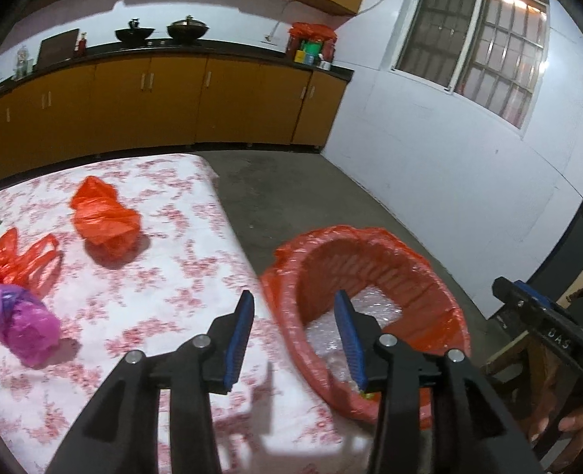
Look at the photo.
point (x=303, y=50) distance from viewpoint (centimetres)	163
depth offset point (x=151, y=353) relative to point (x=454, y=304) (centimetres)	-14
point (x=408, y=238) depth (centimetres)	141
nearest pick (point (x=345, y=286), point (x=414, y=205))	point (x=345, y=286)
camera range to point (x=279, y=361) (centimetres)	18
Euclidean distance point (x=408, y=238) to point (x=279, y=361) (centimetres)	146
